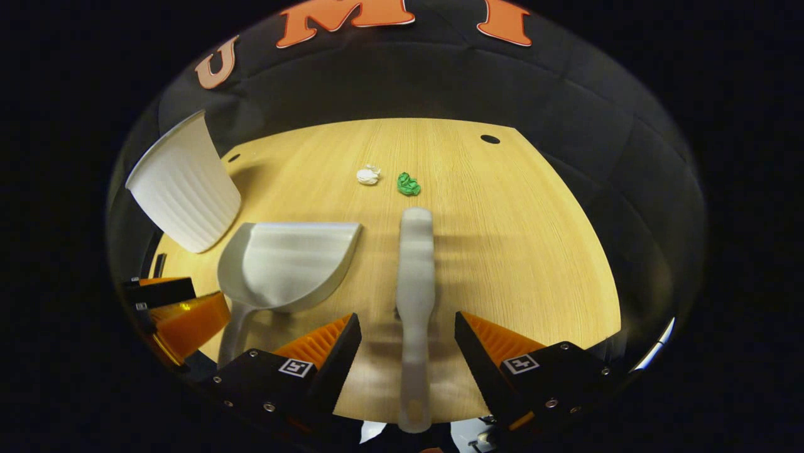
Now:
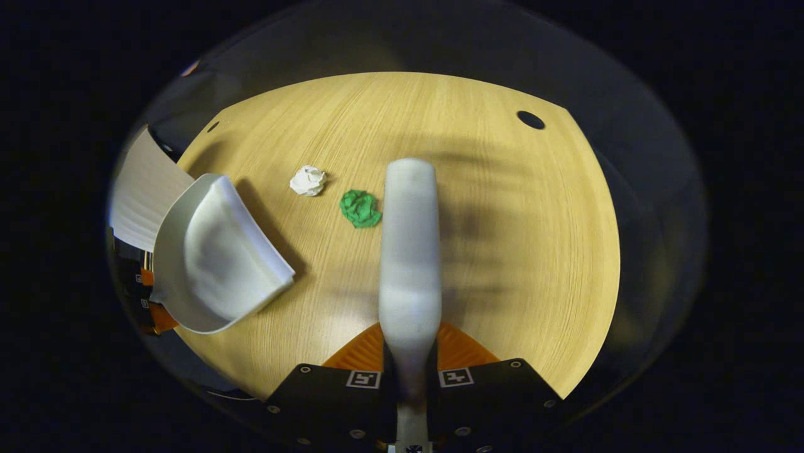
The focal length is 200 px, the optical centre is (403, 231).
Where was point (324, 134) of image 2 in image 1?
[363, 156]
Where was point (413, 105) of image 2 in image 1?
[416, 139]
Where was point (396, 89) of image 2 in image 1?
[400, 130]
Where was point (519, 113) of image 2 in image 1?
[482, 136]
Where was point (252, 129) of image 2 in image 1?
[292, 155]
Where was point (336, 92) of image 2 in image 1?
[358, 133]
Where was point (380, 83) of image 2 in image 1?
[388, 127]
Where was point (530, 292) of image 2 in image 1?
[525, 220]
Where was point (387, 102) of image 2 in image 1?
[398, 138]
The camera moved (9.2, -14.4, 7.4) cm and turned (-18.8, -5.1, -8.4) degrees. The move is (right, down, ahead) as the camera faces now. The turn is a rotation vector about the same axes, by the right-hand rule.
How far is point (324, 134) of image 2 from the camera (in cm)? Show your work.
Same point in image 1: (363, 156)
Lens distortion: too large to triangulate
Estimated depth ≈ 23.1 cm
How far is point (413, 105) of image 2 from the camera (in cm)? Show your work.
Same point in image 1: (416, 139)
Lens distortion: too large to triangulate
Estimated depth ≈ 24.5 cm
